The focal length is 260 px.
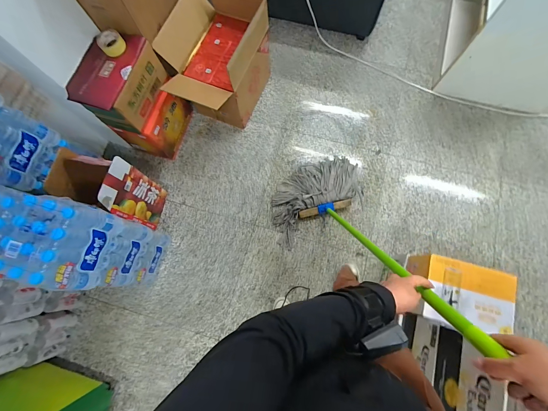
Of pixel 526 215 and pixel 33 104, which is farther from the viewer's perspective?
pixel 526 215

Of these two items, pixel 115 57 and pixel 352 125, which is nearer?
pixel 115 57

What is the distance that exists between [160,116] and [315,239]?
98.9 cm

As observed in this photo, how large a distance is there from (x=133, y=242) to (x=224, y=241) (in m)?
0.46

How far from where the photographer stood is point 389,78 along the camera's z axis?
1.63m

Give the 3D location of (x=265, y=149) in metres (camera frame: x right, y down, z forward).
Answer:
(-0.046, -0.325, 1.523)

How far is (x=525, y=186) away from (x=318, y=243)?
3.933 ft

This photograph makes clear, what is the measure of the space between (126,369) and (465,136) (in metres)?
2.19

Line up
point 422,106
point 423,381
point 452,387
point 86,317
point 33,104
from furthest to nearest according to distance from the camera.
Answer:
point 422,106 > point 86,317 > point 33,104 > point 452,387 > point 423,381

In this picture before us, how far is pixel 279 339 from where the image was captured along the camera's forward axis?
296 millimetres

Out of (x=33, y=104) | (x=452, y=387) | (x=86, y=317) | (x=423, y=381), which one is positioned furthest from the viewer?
(x=86, y=317)

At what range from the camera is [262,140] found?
61.08 inches

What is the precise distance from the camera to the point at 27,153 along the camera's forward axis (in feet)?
3.24

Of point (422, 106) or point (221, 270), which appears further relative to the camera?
point (422, 106)

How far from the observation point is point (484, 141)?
60.21 inches

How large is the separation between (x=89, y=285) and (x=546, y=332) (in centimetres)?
201.3

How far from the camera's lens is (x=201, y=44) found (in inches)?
52.37

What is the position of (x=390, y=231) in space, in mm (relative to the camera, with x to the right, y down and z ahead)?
(617, 139, 1392)

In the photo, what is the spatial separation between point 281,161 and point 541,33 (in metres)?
1.29

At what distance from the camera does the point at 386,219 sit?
1.41 meters

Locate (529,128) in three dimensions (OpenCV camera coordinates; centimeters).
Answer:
(149.4, -44.7, 154.1)

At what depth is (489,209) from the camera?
4.661 feet

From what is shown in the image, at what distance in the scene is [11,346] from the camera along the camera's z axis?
0.98 m
